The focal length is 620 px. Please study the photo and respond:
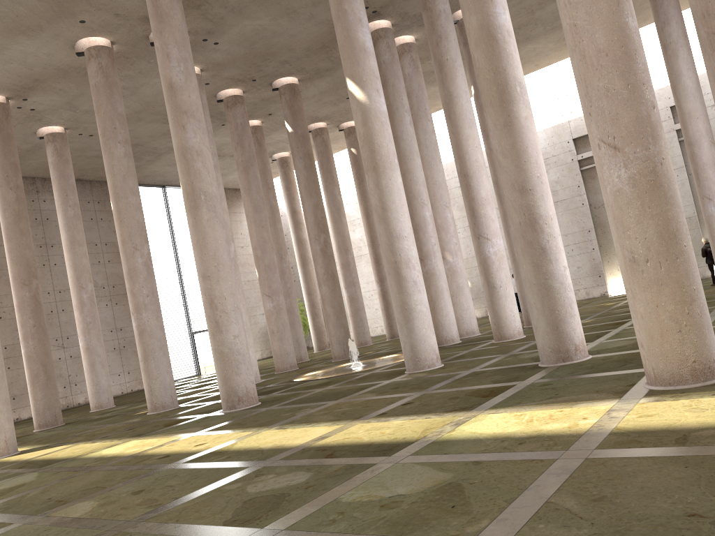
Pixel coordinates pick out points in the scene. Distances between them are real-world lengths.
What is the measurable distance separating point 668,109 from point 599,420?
79.0ft

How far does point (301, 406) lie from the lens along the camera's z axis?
1180 cm

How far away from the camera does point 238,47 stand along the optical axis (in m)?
19.6

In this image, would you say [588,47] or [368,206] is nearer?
[588,47]

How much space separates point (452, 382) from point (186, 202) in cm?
708

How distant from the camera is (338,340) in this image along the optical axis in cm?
2207

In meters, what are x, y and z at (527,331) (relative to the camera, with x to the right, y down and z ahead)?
(4.94, 1.86, 17.99)

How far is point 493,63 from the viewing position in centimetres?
1064

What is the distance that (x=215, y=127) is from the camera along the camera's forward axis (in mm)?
26407

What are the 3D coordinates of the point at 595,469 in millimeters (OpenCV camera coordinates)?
(1803, 1523, 4681)

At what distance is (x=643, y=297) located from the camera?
6.98 m

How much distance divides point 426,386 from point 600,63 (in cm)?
608

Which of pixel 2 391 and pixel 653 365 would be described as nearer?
pixel 653 365

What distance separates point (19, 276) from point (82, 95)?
20.9 ft

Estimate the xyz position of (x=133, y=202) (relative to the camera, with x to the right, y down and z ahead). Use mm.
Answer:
(-6162, -1798, 17051)

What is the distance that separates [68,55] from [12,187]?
4540mm

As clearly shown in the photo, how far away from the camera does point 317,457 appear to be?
708 cm

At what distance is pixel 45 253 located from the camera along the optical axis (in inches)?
1092

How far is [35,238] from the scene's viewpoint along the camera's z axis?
1082 inches

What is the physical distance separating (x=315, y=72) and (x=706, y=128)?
1318cm

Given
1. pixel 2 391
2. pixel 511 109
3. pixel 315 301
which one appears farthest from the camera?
pixel 315 301

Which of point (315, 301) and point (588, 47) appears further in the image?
point (315, 301)

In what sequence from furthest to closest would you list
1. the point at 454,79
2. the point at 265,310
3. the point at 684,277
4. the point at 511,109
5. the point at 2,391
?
the point at 265,310 → the point at 454,79 → the point at 2,391 → the point at 511,109 → the point at 684,277
